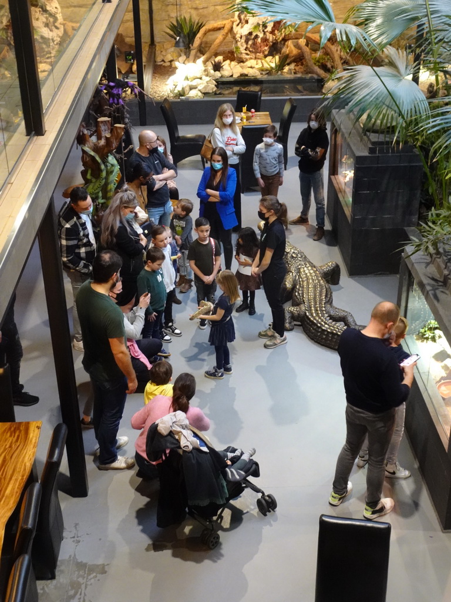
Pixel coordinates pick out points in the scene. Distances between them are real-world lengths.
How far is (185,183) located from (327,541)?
7701 mm

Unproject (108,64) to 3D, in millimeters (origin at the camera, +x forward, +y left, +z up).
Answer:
(9641, 1635, 3316)

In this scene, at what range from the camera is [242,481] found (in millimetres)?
4332

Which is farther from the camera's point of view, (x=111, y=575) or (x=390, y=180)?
(x=390, y=180)

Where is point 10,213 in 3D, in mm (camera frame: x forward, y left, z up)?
(3029, 946, 387)

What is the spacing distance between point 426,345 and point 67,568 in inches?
113

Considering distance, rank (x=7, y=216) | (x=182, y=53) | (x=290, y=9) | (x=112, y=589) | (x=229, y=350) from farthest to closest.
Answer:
(x=182, y=53) → (x=229, y=350) → (x=290, y=9) → (x=112, y=589) → (x=7, y=216)

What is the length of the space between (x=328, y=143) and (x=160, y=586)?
5.87 m

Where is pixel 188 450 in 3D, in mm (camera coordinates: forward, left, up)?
(3936, 214, -856)

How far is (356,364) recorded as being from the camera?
13.3ft

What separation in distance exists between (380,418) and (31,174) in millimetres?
2466

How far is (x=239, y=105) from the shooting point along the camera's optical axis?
12.3 meters

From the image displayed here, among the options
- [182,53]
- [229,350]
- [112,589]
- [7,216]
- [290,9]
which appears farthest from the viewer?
[182,53]

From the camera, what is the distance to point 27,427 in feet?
12.6

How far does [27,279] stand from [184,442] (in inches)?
181

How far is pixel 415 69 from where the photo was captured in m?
6.26

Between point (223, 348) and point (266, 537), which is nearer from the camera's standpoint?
point (266, 537)

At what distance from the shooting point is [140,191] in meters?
6.71

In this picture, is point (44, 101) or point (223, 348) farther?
point (223, 348)

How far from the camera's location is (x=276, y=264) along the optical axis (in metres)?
6.08

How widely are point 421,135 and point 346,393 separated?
255 cm

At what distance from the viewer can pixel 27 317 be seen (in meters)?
7.04

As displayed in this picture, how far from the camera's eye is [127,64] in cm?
1563
